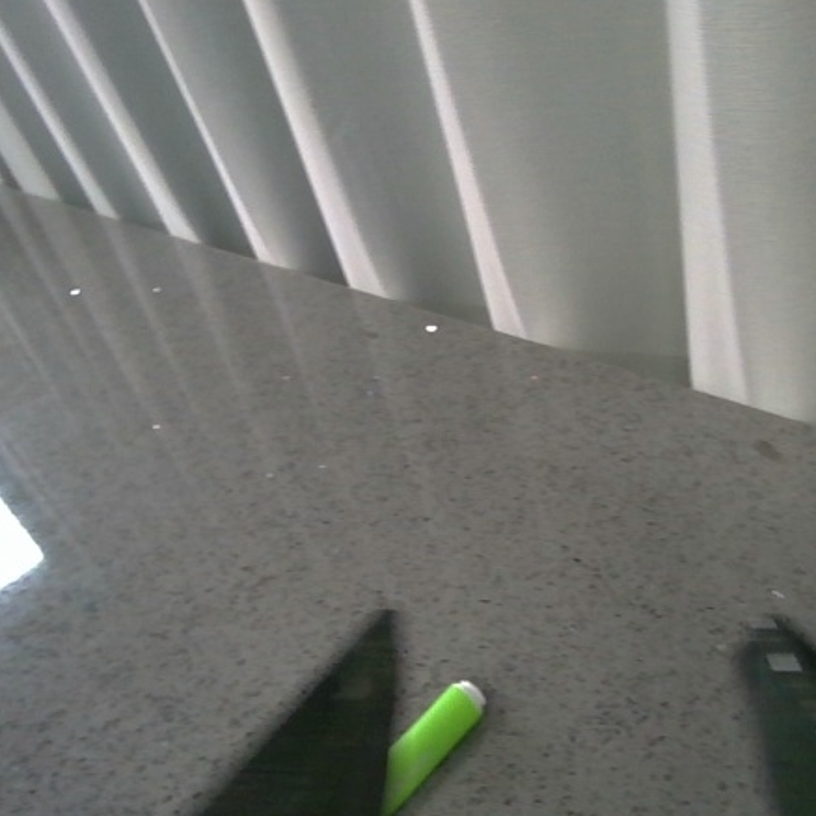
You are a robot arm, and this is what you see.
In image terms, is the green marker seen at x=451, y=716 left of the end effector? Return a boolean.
True
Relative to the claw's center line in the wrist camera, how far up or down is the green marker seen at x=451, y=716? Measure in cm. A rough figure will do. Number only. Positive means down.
15
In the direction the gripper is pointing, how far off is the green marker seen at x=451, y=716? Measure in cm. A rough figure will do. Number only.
12
